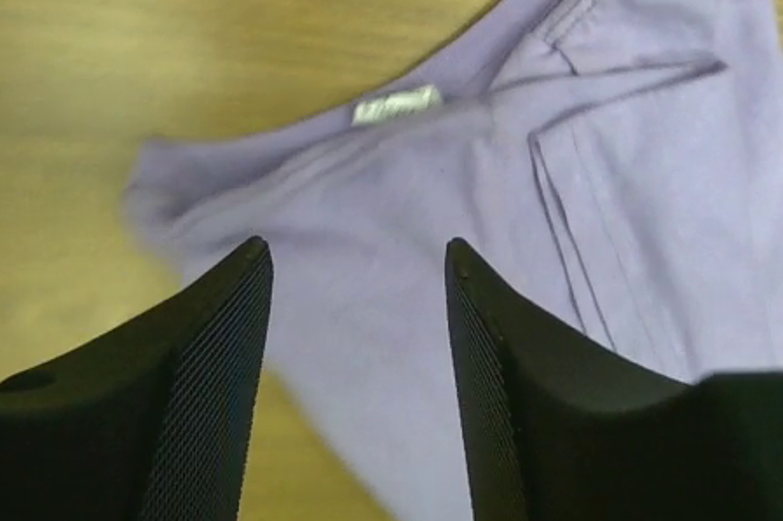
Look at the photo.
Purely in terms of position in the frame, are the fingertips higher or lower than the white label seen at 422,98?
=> Lower
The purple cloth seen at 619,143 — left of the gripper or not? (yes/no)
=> No
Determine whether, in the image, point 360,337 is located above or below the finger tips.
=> Below
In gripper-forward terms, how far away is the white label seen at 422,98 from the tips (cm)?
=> Around 9.1 cm
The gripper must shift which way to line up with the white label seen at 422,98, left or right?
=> Right
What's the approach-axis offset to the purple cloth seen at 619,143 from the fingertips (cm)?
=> Around 9.0 cm
